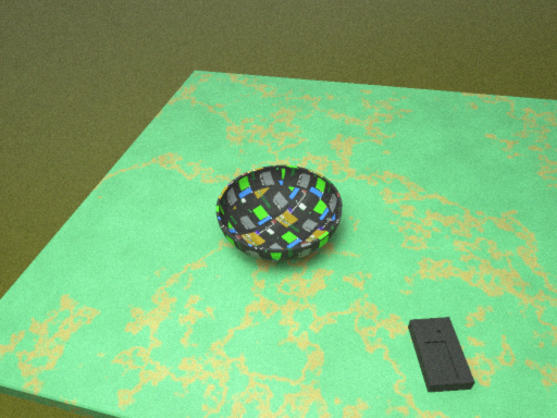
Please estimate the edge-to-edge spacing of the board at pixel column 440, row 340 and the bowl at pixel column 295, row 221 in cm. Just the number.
13.8
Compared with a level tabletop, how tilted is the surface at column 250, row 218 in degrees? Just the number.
28
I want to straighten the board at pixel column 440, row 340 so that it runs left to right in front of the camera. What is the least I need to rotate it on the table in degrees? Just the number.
87
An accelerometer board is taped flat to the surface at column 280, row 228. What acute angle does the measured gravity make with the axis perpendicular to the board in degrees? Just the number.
0
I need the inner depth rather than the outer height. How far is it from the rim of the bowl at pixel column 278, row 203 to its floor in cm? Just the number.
5.4
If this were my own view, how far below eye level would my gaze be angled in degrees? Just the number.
43
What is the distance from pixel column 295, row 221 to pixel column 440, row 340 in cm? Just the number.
26.0
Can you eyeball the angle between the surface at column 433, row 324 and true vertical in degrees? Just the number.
89
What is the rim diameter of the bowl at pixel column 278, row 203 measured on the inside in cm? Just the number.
16.6
